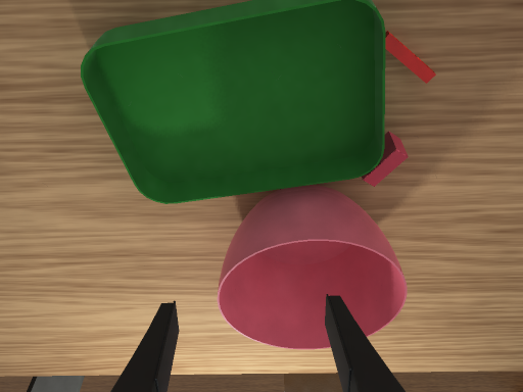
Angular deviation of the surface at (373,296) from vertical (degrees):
9
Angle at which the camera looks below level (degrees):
48
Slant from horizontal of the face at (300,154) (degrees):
0
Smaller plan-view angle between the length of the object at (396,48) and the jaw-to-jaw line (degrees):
37
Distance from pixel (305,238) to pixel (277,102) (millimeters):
164
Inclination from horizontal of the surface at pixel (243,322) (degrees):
87
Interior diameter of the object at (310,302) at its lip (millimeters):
237
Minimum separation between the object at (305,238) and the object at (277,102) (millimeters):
15
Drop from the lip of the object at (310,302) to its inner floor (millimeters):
132
